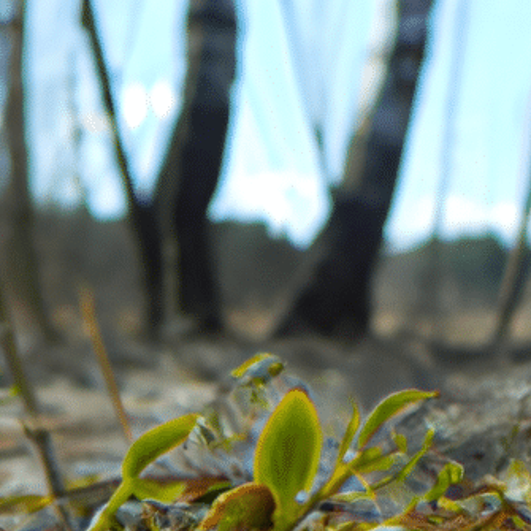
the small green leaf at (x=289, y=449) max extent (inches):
0.7
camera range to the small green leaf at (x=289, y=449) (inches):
6.0
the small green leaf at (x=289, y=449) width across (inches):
0.4
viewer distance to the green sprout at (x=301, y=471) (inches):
6.0
